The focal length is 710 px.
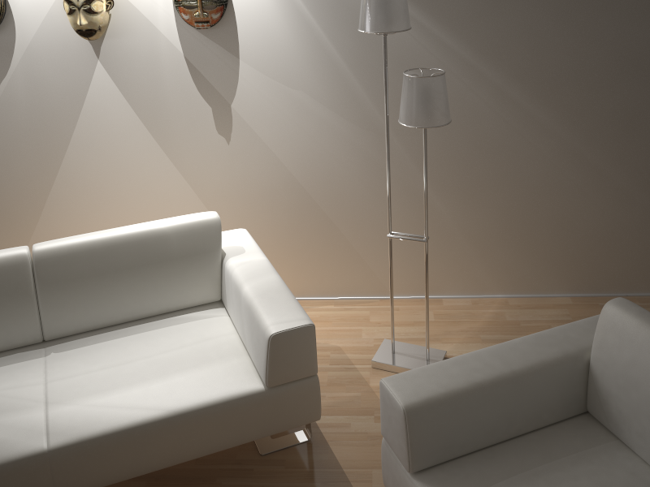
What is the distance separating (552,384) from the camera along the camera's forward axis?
7.35ft

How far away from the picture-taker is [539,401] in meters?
2.24

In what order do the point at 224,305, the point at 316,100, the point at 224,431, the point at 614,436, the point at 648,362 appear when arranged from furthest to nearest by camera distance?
the point at 316,100
the point at 224,305
the point at 224,431
the point at 614,436
the point at 648,362

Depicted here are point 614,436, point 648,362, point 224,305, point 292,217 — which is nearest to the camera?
point 648,362

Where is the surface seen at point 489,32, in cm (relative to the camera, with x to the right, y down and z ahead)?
(75, -95, 314)

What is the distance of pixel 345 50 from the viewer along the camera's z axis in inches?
127

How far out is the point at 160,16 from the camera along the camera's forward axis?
3.19 metres

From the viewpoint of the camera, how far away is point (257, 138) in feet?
11.2

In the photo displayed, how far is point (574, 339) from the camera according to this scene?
7.64 feet

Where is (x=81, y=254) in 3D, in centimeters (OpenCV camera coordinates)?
(-93, 4, 279)

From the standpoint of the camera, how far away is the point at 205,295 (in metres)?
2.98

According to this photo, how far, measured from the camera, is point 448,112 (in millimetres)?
2694

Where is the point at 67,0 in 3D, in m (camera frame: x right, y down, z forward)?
(-1.17, -1.09, 3.08)

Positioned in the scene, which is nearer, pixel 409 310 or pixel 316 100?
pixel 316 100

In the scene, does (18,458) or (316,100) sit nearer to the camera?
(18,458)

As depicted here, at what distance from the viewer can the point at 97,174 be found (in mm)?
3563

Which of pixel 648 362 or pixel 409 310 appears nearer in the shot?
pixel 648 362

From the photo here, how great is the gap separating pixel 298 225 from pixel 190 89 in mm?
863

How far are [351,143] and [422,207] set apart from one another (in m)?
0.48

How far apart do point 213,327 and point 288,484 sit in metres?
0.62

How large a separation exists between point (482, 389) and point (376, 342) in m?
1.27

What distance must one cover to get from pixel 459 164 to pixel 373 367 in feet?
3.35

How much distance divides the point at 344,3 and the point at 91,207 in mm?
1649
